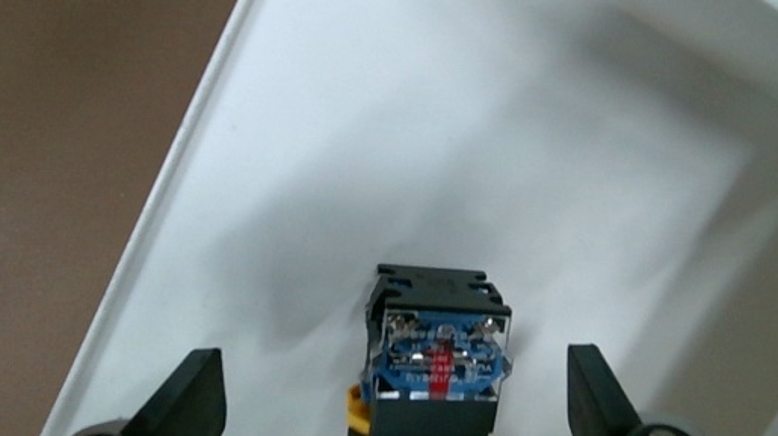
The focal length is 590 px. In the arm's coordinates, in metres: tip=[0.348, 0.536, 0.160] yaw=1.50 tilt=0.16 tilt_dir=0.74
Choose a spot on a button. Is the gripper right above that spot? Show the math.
Button: pixel (440, 361)
Going straight down, the gripper lands at: (395, 356)
Offset right in the image ≈ 0.011 m
Offset up in the image ≈ 0.005 m
Image right, in the arm's axes = (cos(yaw), sin(yaw)) = (cos(1.50), sin(1.50)) = (0.071, 0.997)
Image up, in the arm's axes = (-sin(yaw), cos(yaw)) = (-0.997, 0.071)
Move = offset right · image right + offset up · image up = 0.011 · (0.071, 0.997) + 0.005 · (-0.997, 0.071) = (-0.004, 0.011) m
Goal = tip + move = (0.348, 0.536) + (-0.004, 0.011) = (0.344, 0.547) m
Length of the move = √((-0.004)² + 0.011²) = 0.012 m
Lined up (within 0.02 m)? 0.012 < 0.02, so yes
